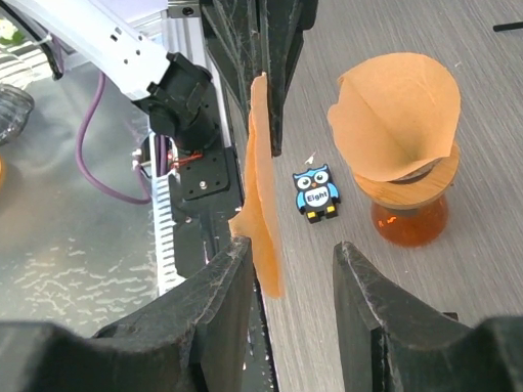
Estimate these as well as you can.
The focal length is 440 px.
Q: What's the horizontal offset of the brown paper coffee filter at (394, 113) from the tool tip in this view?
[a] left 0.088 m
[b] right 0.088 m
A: [b] right 0.088 m
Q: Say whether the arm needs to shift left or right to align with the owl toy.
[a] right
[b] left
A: [a] right
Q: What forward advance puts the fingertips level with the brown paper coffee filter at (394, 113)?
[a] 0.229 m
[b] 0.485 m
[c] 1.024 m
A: [a] 0.229 m
